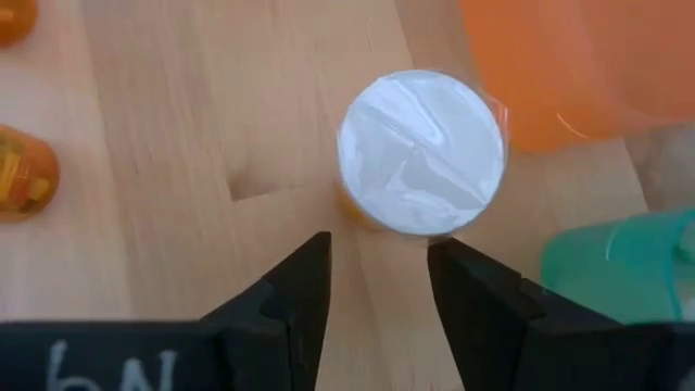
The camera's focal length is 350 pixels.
Operator: For someone standing behind the camera and looking the same way, is the orange bottle at pixel (27, 155) to their right or left?
a. left
b. right
Robot: a
Operator: If I want to set a napkin beside the orange bottle at pixel (27, 155) on the side facing the white cap at pixel (420, 140), which side of the orange bottle at pixel (27, 155) is that in the image, right or left?
a. right
b. left
Robot: a
